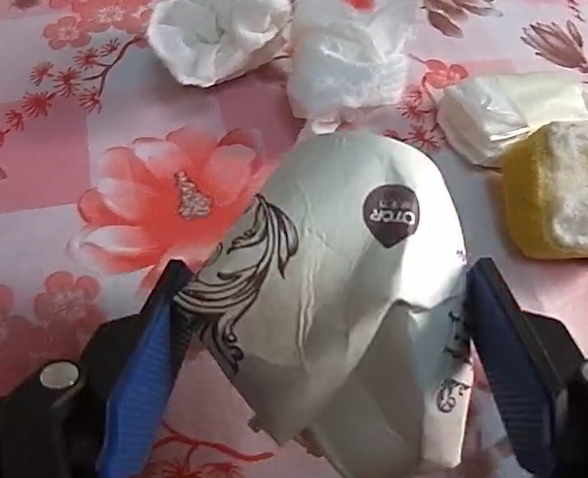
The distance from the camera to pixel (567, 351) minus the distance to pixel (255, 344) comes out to -23 mm.
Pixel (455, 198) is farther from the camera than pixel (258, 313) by 118 mm.
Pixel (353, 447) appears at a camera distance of 108 mm.
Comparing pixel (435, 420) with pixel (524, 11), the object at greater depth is pixel (524, 11).
